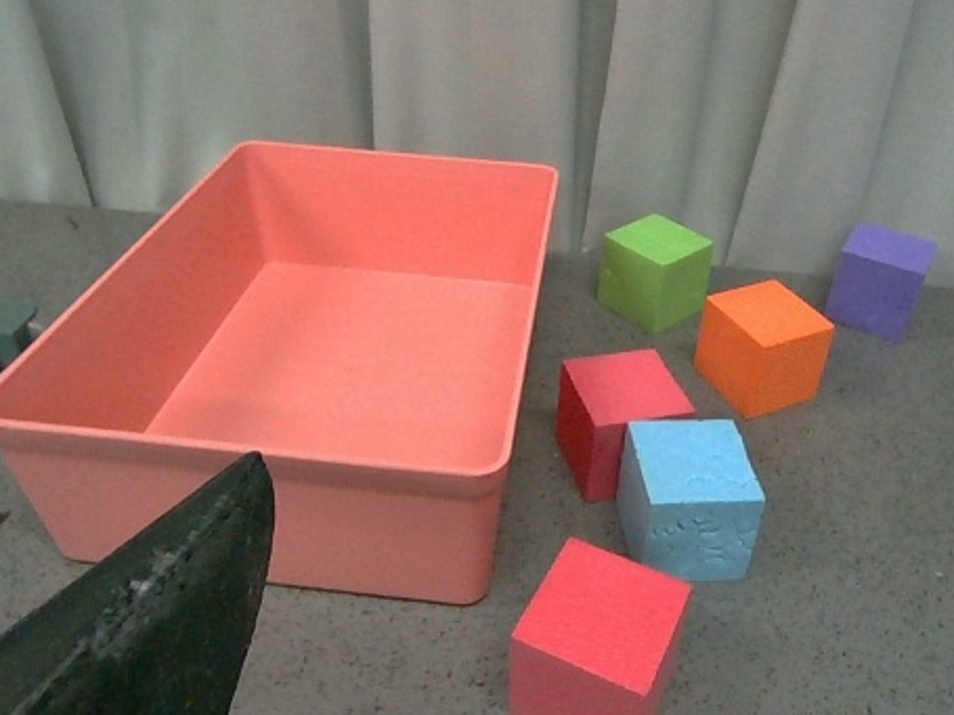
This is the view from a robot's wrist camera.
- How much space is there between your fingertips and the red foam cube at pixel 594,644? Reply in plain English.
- The gap from the gripper tips to the red foam cube at pixel 594,644 is around 10.1 inches.
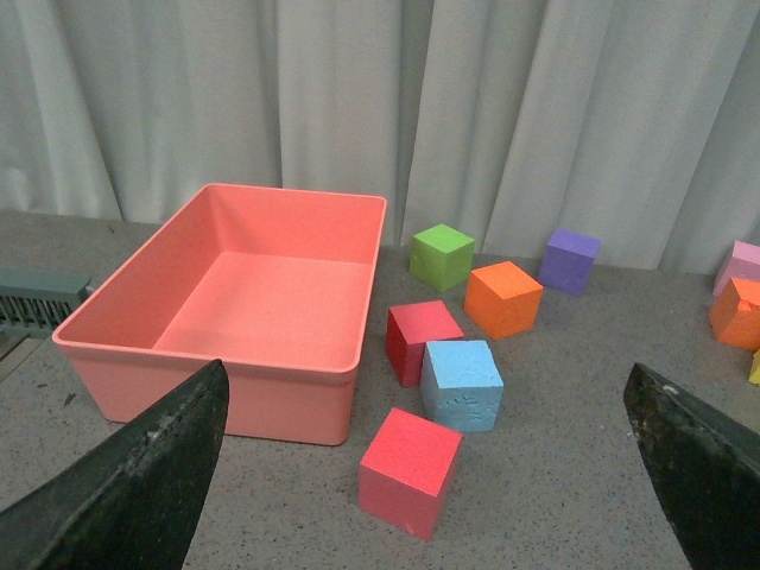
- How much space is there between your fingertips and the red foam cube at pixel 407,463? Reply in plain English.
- The gap from the gripper tips to the red foam cube at pixel 407,463 is around 10.1 inches.
